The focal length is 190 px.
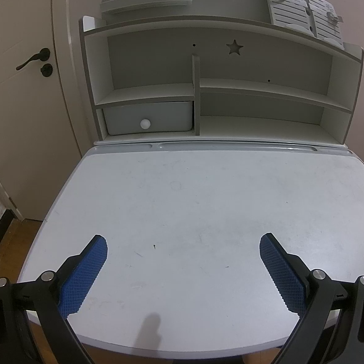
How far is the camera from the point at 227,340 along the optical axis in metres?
0.139

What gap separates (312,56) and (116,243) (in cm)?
72.2

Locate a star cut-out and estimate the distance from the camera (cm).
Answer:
(235,47), 42.3 cm

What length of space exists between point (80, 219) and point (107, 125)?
0.286 meters

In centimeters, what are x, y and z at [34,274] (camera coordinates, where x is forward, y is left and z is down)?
(18.5, 21.1, 13.1)

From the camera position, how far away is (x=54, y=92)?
525 mm

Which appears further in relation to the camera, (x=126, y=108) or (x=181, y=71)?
(x=181, y=71)

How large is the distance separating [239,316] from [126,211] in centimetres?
21.5

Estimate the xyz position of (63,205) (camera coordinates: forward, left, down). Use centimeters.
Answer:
(28.9, 21.0, 4.1)

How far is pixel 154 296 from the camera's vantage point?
0.183 metres

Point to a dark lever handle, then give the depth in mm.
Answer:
(43, 54), 411 mm

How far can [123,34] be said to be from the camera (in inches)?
15.61

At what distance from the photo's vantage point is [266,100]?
1.703 ft

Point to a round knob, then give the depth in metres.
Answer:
(147, 121), 0.442 metres

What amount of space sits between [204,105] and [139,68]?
226 mm

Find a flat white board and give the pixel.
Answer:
(211, 203)

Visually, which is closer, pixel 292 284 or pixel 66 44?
pixel 292 284

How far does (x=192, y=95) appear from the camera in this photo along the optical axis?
39.9 cm

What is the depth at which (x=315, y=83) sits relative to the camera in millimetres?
456

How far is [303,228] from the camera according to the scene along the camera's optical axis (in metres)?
0.239

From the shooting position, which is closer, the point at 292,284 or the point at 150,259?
the point at 292,284
